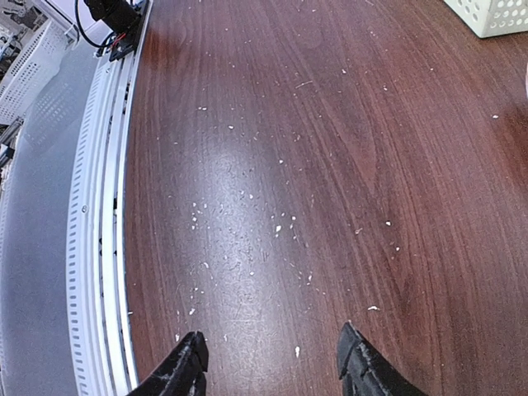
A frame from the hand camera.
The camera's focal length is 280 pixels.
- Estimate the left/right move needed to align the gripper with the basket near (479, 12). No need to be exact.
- Right by 22 cm.
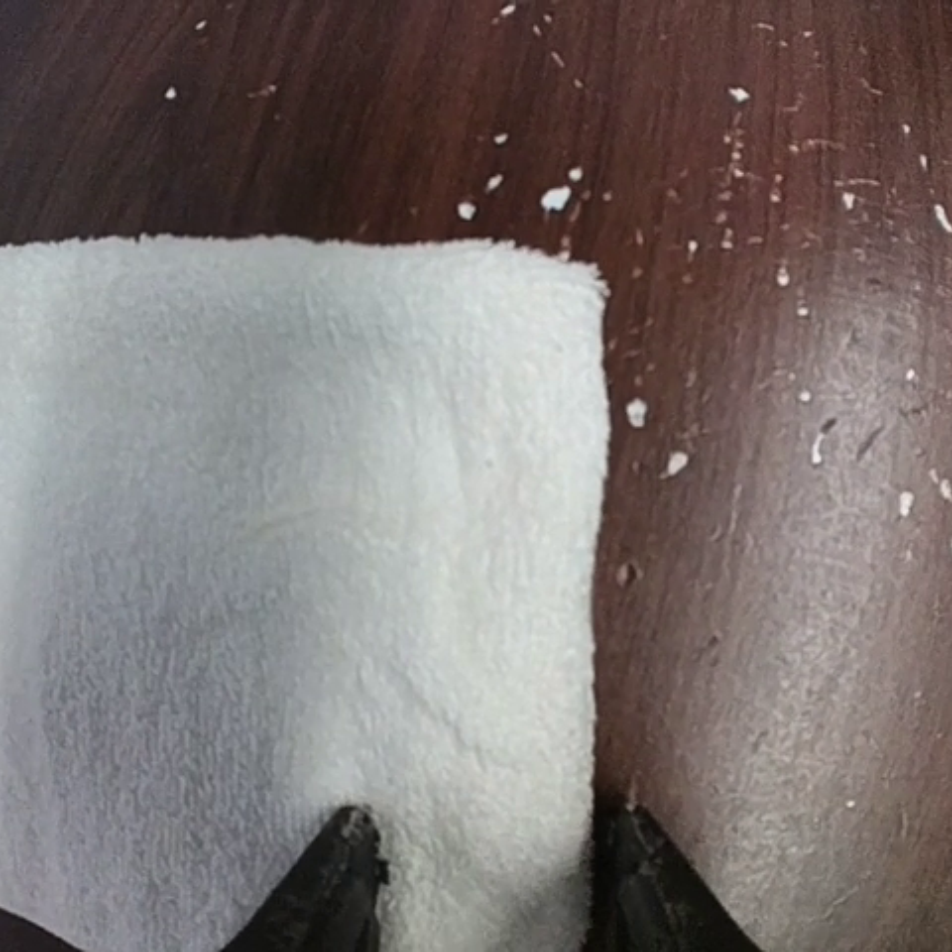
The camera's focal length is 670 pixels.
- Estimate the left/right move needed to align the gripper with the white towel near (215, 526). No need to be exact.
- Left by 4 cm.
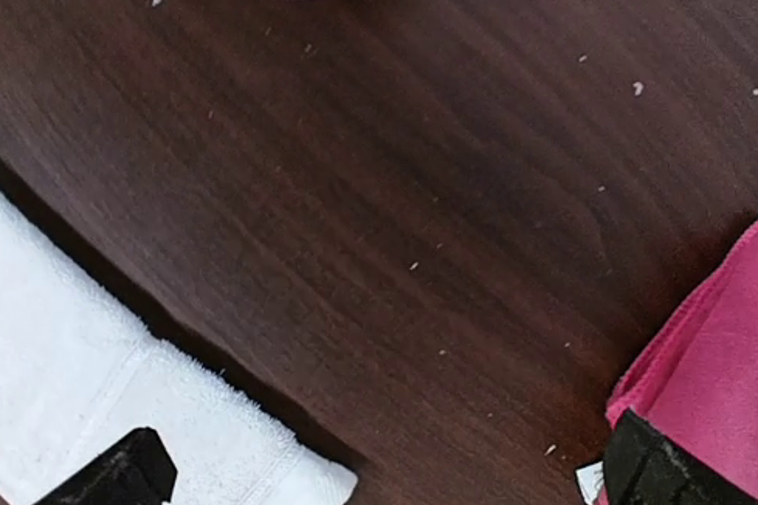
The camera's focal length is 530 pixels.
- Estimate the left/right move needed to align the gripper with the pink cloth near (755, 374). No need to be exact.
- Right by 14 cm.
